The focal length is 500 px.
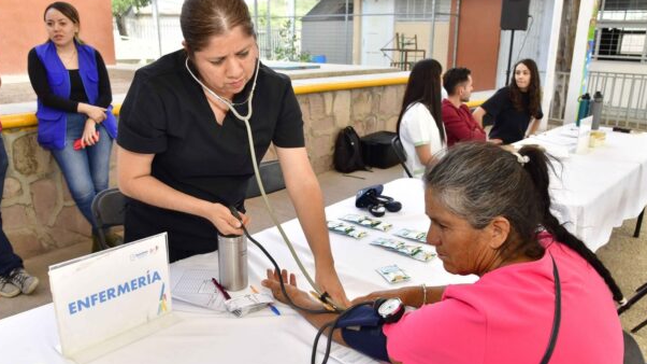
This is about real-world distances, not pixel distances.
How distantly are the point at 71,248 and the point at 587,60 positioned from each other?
4.75 m

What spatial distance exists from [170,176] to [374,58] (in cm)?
1263

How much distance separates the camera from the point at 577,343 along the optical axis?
755mm

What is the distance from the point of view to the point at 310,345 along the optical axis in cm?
101

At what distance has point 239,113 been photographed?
1265 mm

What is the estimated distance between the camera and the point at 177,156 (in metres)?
1.27

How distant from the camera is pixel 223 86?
3.86 ft

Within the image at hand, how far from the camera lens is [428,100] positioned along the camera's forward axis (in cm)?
277

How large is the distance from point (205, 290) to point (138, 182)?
0.31 meters

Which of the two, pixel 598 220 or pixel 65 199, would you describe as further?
pixel 65 199

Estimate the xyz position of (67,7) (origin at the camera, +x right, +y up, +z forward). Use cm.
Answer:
(-130, 89, 255)

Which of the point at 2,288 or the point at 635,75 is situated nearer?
the point at 2,288

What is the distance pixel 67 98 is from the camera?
8.47ft

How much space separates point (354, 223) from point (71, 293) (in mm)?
981

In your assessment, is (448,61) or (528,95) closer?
(528,95)

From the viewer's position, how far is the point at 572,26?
761 cm

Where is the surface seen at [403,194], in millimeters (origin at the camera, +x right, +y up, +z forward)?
(318, -49, 2007)

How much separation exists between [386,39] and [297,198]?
12.4 m

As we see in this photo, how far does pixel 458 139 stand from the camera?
3149 millimetres

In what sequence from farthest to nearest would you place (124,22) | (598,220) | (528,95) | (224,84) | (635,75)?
1. (124,22)
2. (635,75)
3. (528,95)
4. (598,220)
5. (224,84)

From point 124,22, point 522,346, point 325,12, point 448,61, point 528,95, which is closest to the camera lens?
point 522,346

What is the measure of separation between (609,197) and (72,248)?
9.48ft

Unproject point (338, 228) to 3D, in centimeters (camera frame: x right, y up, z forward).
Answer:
(5, -15, 163)
